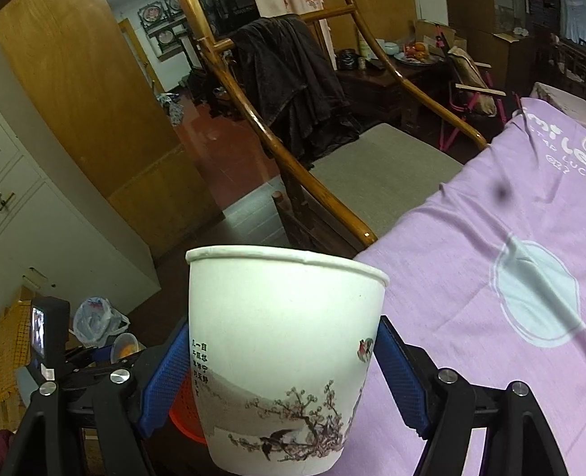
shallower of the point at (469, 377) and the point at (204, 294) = The point at (204, 294).
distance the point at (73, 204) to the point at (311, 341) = 1.170 metres.
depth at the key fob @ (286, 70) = Not found.
